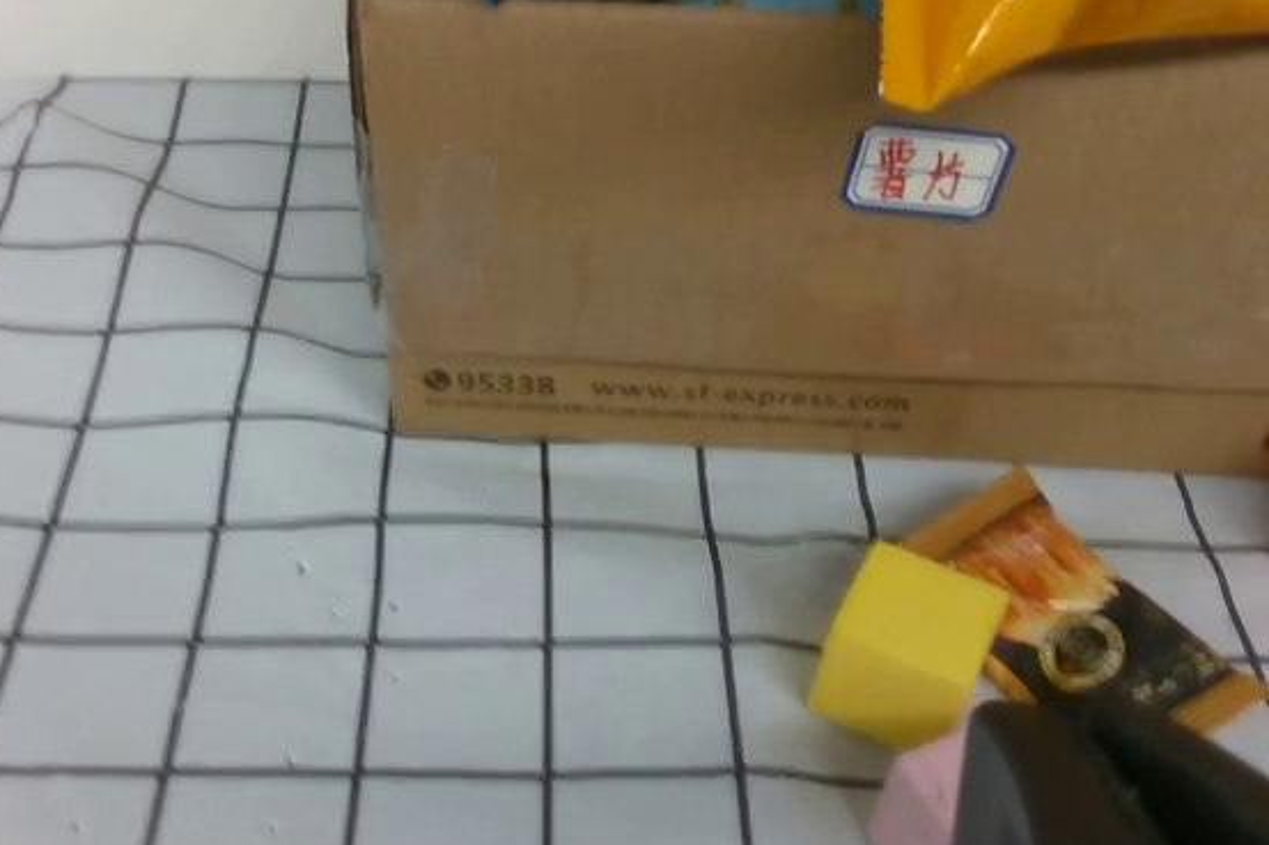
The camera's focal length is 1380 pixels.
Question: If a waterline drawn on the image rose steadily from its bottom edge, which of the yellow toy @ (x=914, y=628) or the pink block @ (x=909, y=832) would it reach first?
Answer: The pink block.

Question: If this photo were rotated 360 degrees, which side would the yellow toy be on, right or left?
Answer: Right.

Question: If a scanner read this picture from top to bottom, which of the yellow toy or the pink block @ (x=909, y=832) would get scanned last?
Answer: The pink block.

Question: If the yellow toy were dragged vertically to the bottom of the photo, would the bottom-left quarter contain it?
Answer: No.

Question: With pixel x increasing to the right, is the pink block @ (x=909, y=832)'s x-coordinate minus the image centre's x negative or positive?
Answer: Positive.

